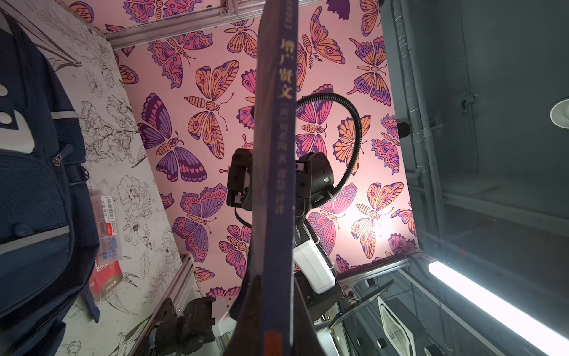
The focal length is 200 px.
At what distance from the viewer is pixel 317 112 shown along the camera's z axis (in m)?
0.724

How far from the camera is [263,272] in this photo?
0.203 feet

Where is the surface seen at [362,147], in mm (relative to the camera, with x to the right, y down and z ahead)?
(338, -95, 772)

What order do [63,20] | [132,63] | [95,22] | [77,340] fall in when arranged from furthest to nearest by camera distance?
1. [132,63]
2. [95,22]
3. [63,20]
4. [77,340]

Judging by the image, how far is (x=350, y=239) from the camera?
2.671 feet

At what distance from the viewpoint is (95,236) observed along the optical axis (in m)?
0.327

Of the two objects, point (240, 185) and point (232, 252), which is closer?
point (240, 185)

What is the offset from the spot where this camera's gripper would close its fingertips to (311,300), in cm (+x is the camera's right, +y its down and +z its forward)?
(8.3, 22.4, 36.5)

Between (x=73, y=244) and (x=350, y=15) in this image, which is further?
(x=350, y=15)

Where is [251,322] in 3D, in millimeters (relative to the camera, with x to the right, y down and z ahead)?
(-8, 46, 66)

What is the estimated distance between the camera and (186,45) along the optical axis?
671 millimetres

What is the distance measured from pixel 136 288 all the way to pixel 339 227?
2.203ft

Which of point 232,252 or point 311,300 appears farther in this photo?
point 232,252

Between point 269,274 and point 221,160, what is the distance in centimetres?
70.2

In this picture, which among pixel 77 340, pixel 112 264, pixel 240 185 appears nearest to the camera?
pixel 240 185

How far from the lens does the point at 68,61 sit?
17.16 inches

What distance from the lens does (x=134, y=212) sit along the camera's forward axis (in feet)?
1.695

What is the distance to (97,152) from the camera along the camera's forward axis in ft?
1.467

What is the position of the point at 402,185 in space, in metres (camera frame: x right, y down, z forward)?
(0.521, 0.044, 0.814)

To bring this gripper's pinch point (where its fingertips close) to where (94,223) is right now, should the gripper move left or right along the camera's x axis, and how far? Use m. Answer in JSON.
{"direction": "left", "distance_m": 0.306}

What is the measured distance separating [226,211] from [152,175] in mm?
271

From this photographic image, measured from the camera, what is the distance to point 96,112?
478 mm

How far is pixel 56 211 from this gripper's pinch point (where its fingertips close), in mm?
330

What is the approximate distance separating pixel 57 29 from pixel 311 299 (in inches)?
31.28

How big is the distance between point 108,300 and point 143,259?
0.427 ft

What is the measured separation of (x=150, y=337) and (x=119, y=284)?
5.57 inches

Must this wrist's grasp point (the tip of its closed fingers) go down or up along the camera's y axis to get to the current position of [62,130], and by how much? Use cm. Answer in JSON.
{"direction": "up", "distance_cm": 11.8}
